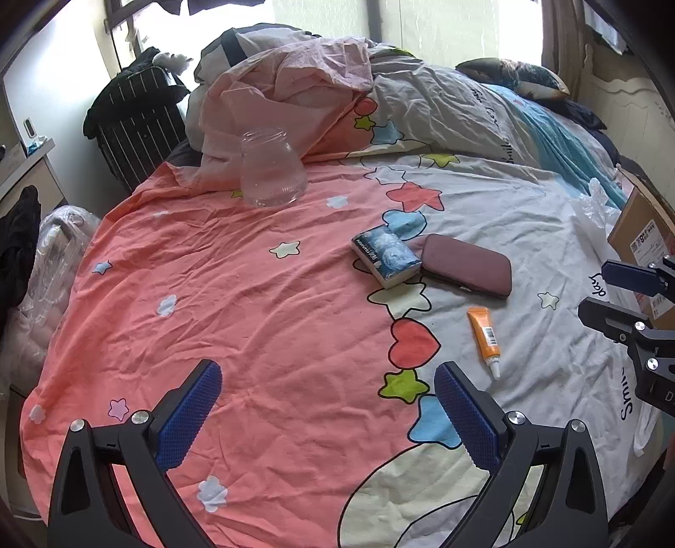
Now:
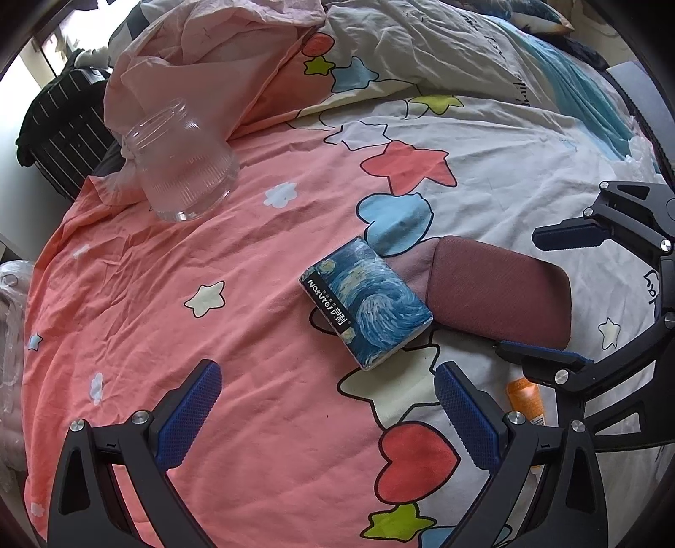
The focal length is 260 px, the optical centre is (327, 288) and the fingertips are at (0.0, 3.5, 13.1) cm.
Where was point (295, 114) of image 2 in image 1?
[344, 154]
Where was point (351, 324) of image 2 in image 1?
[379, 259]
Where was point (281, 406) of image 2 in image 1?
[332, 305]
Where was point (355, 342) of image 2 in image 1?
[381, 267]
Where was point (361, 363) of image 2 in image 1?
[383, 277]
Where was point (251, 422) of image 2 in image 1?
[311, 313]
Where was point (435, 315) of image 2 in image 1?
[424, 265]
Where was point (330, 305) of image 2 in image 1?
[368, 251]
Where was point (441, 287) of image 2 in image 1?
[428, 253]
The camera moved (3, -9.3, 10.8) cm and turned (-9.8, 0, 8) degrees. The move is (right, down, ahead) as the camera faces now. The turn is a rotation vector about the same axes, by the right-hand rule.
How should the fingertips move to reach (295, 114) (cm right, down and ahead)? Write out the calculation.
Same point in image 1: (344, 154)
Lens distortion: too large to triangulate
Depth ~ 25.1 cm
Right of the camera ~ -3.8 cm
Down from the camera ~ -20.4 cm
From the fingertips = (right, down, depth) - fingertips = (-3.8, -20.4, 25.1) - (0.0, 3.5, 13.1) = (-3.8, -23.9, 12.0) cm
Would the fingertips close on that exact spot? no
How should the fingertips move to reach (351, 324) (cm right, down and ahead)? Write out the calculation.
Same point in image 1: (379, 259)
Lens distortion: small
With the camera's turn undone = (379, 259) rotated by (9.8, 0, -8) degrees = (373, 205)
Disparity in y = 205 - 324 = -119 px
Pixels from centre = 205 - 288 = -83 px
Depth = (focal length * move down - pixels from centre * move ahead) / disparity = (260 * (-9.3) - (-83) * 10.8) / (-119) = (-2418 - (-896.4)) / (-119) = -1521.6 / (-119) = 12.8 cm
Right of the camera = (x - centre x) * depth / focal length = (351 - 327) * 12.8 / 260 = 1.2 cm
Down from the camera = (y - centre y) * depth / focal length = (324 - 288) * 12.8 / 260 = 1.8 cm
From the fingertips = (right, down, depth) - fingertips = (1.2, 1.8, 12.8) - (0.0, 3.5, 13.1) = (1.2, -1.7, -0.3) cm
Would the fingertips close on that exact spot? maybe
